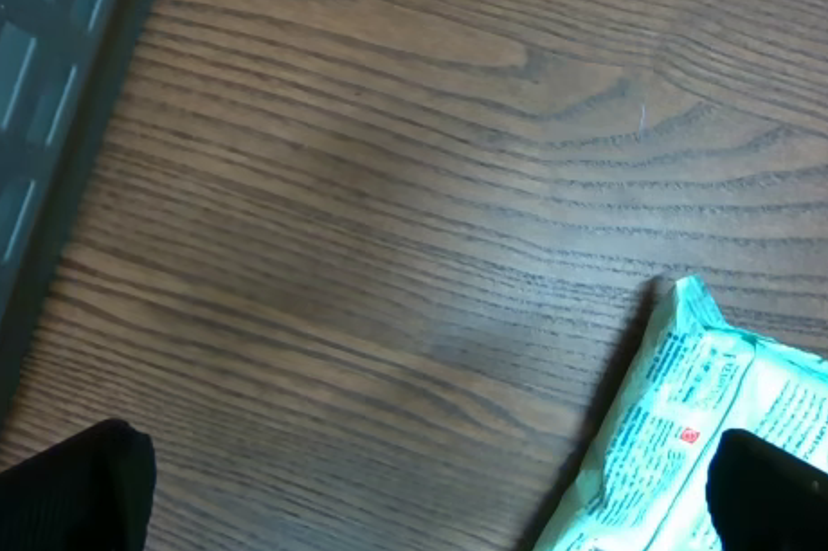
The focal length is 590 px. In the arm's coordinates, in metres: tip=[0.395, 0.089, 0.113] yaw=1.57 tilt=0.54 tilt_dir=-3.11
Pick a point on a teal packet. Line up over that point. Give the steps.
Teal packet: pixel (717, 380)
Going straight down, the gripper lands at: (426, 367)
Offset right in the picture ~ 0.091 m
Offset up in the picture ~ 0.000 m
Picture right, in the arm's axes = (cos(yaw), sin(yaw)) = (cos(1.57), sin(1.57)) = (0.001, 1.000)
Picture up, in the arm's axes = (-sin(yaw), cos(yaw)) = (-1.000, 0.001)
Move = offset right * picture right + offset up * picture up = 0.091 * (0.001, 1.000) + 0.000 * (-1.000, 0.001) = (0.000, 0.091) m
New position = tip + move = (0.395, 0.089) + (0.000, 0.091) = (0.395, 0.180) m
Distance to move = sqrt(0.000**2 + 0.091**2) = 0.091 m
Already lined up (within 0.02 m)? 0.091 >= 0.02, so no
